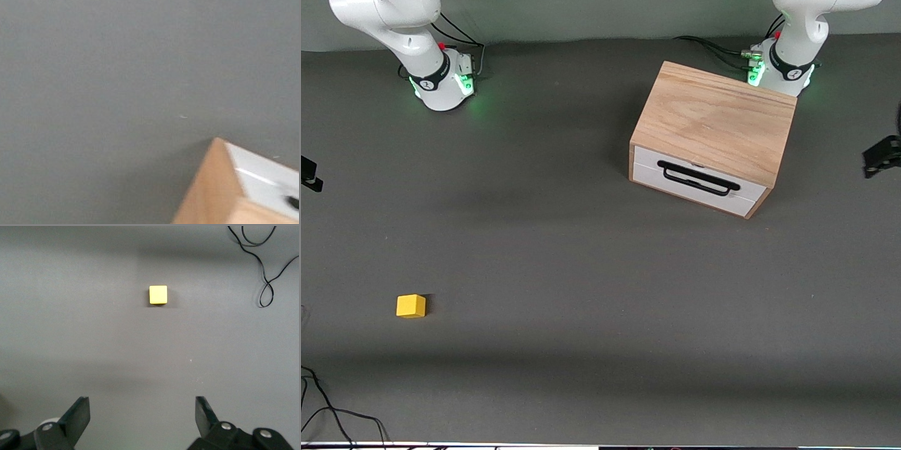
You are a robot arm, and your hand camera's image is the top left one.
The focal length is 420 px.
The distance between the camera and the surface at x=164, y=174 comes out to 61.7 cm.
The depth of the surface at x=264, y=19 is 55.9 cm.
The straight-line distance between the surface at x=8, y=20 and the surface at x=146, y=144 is 25.7 cm.
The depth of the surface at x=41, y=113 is 60.2 cm.
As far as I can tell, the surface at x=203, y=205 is 51.0 cm from the camera.
